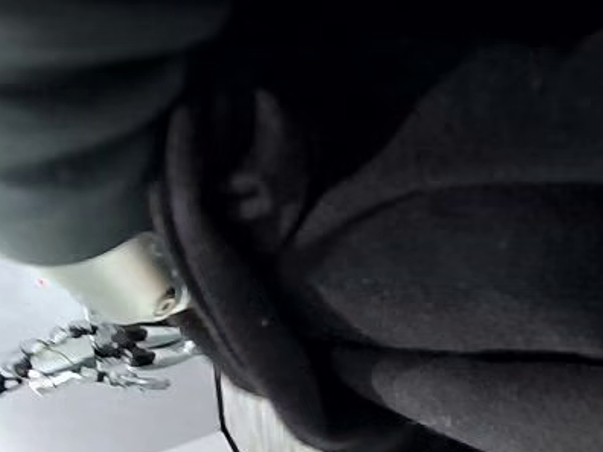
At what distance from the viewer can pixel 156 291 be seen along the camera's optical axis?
0.085m

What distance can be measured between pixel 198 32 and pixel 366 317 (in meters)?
0.043

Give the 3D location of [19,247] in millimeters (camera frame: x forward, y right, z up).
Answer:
(73, -43, -4)

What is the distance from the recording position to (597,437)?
5.2 cm

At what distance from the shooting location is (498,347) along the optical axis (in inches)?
2.38

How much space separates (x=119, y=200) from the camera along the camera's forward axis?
2.75 inches

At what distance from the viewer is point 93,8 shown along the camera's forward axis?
0.051 m

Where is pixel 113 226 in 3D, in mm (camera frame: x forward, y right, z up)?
(73, -29, 0)

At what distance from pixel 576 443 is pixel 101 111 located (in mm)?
72

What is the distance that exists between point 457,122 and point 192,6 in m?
0.034

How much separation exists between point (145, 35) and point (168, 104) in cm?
1.0

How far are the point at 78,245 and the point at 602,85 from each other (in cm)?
7.7

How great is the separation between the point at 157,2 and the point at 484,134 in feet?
0.134

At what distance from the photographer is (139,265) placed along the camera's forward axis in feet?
0.265

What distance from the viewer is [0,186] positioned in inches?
2.56

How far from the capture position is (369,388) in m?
0.071

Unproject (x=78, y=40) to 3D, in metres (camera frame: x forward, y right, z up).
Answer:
(0.052, -0.023, 0.019)

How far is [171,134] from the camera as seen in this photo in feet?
0.216
